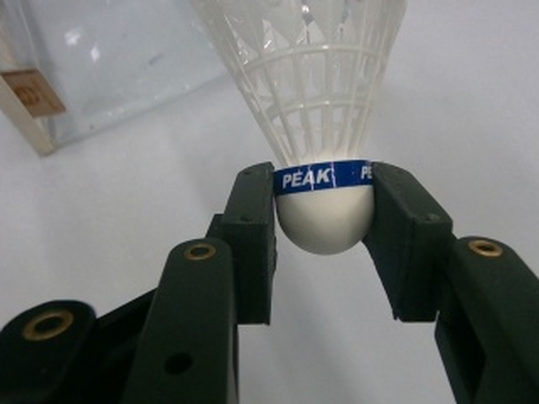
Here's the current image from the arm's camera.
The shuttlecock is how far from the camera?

about 98 millimetres

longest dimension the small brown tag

about 28 millimetres

